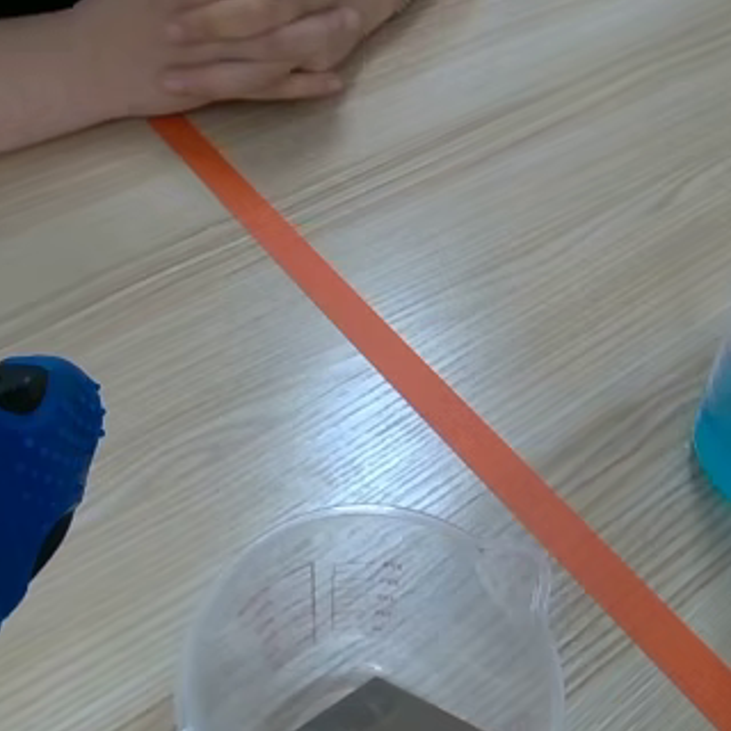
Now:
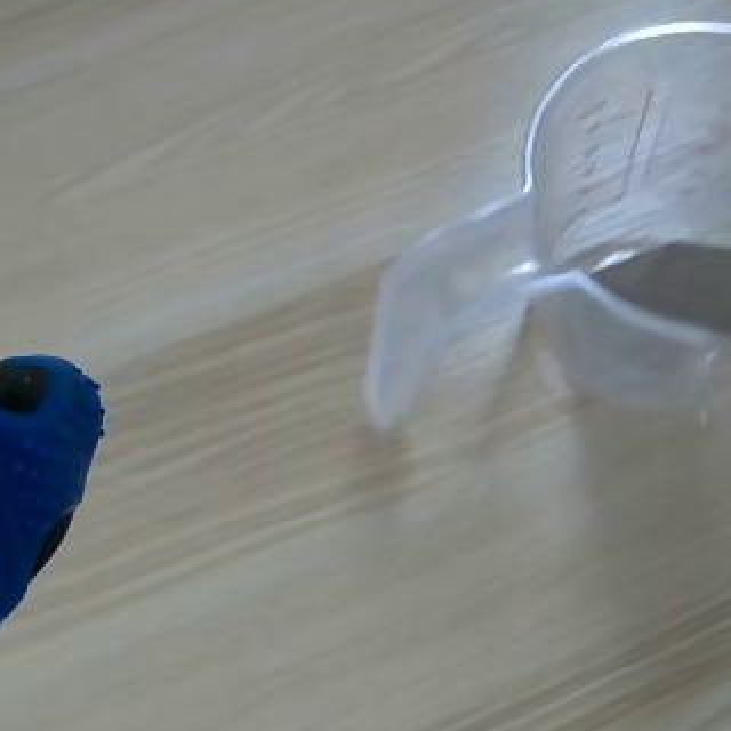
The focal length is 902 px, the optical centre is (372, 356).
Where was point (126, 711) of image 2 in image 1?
out of view
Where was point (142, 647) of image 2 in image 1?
out of view
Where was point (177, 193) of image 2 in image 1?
out of view
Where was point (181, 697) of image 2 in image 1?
out of view
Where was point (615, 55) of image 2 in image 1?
[265, 550]
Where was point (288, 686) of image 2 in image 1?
out of view
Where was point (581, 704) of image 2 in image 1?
out of view
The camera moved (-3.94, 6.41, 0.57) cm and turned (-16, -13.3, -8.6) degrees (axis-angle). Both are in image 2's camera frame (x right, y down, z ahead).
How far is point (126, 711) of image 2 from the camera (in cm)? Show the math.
Match in image 1: out of view, so can't triangulate
Depth ~ 26.4 cm
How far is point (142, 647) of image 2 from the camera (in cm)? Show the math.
Match in image 1: out of view, so can't triangulate
Depth ~ 27.2 cm
